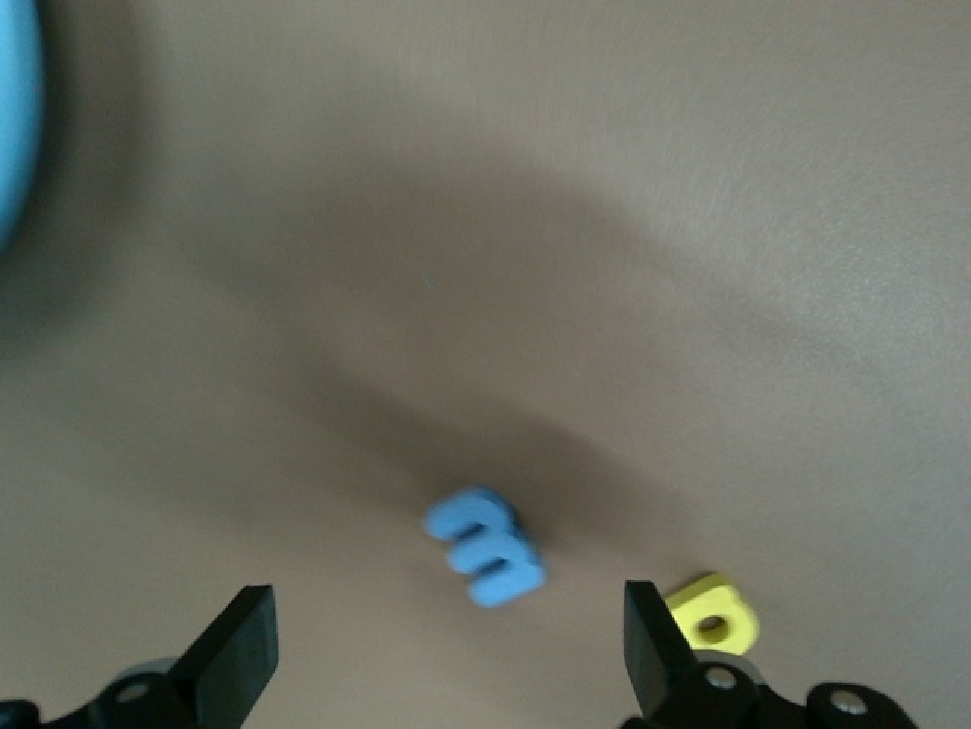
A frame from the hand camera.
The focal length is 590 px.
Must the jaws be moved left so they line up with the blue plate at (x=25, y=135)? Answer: Yes.
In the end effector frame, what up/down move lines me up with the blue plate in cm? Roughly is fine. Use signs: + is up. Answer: +13
